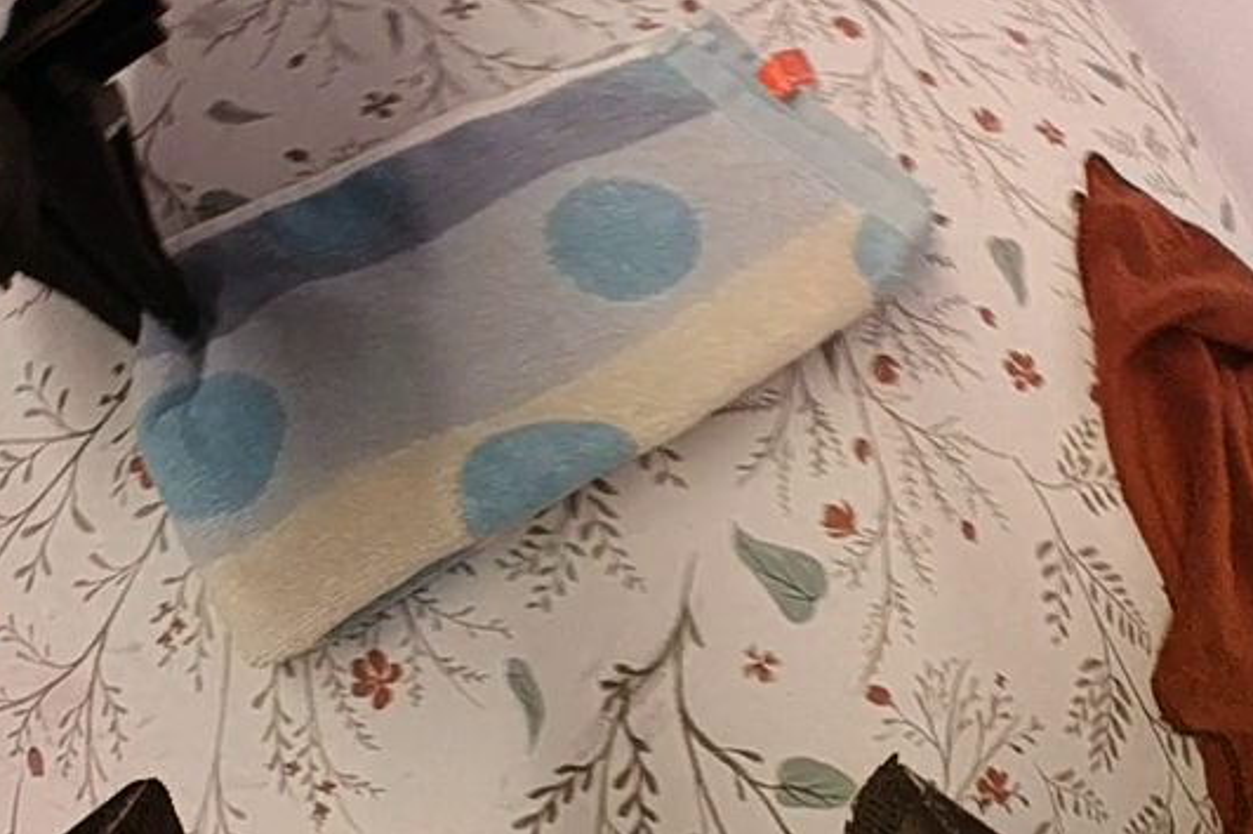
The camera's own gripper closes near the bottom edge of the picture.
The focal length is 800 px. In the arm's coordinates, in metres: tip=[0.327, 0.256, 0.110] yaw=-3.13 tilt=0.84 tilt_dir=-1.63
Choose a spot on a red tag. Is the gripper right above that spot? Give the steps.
Red tag: pixel (783, 71)
Where the gripper would land: (486, 787)
Gap right in the image: about 0.114 m
Gap up in the image: about 0.240 m
Image right, in the arm's axes = (cos(yaw), sin(yaw)) = (cos(-3.13), sin(-3.13)) = (-1.000, -0.012)
Image up, in the arm's axes = (-sin(yaw), cos(yaw)) = (0.012, -1.000)
Move = gap right * image right + gap up * image up = 0.114 * (-1.000, -0.012) + 0.240 * (0.012, -1.000) = (-0.111, -0.241) m
New position = tip + move = (0.327, 0.256) + (-0.111, -0.241) = (0.216, 0.015) m
Distance to move = sqrt((-0.111)^2 + (-0.241)^2) = 0.265 m
Lined up (within 0.02 m)? 0.265 >= 0.02, so no
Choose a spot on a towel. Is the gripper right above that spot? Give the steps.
Towel: pixel (495, 307)
Where the gripper would land: (486, 787)
Gap right in the image: about 0.004 m
Gap up in the image: about 0.130 m
Image right, in the arm's axes = (cos(yaw), sin(yaw)) = (cos(-3.13), sin(-3.13)) = (-1.000, -0.012)
Image up, in the arm's axes = (-sin(yaw), cos(yaw)) = (0.012, -1.000)
Move = gap right * image right + gap up * image up = 0.004 * (-1.000, -0.012) + 0.130 * (0.012, -1.000) = (-0.002, -0.130) m
New position = tip + move = (0.327, 0.256) + (-0.002, -0.130) = (0.325, 0.126) m
Distance to move = sqrt((-0.002)^2 + (-0.130)^2) = 0.130 m
Lined up (within 0.02 m)? 0.130 >= 0.02, so no
